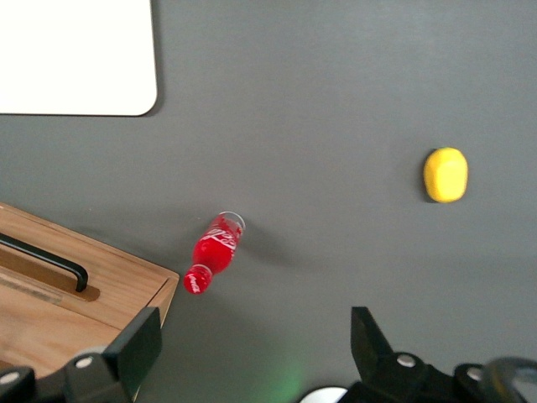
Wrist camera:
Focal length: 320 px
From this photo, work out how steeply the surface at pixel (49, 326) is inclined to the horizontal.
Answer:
approx. 81 degrees
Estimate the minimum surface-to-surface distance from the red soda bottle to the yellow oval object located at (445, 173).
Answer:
approx. 0.28 m
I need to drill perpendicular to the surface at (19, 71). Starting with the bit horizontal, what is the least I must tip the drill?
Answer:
approx. 89 degrees
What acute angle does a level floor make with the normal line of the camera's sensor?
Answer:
approx. 74 degrees
